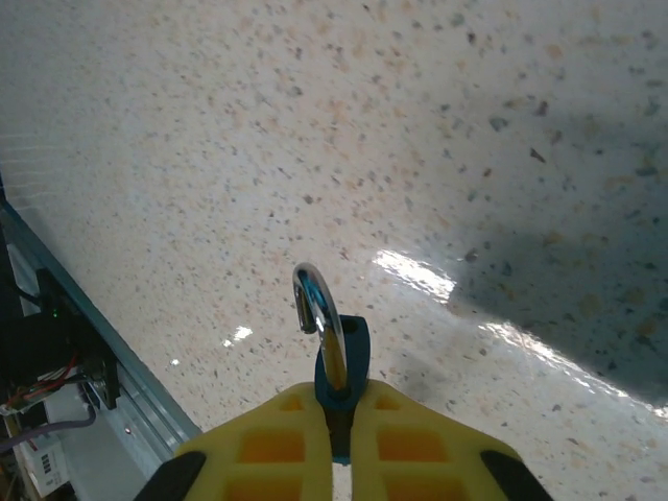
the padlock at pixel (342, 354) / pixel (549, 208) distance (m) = 0.058
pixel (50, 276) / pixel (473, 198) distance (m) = 0.501
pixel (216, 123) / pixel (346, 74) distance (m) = 0.075
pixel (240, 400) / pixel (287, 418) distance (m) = 0.161
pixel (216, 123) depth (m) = 0.174
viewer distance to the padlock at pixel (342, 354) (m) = 0.083
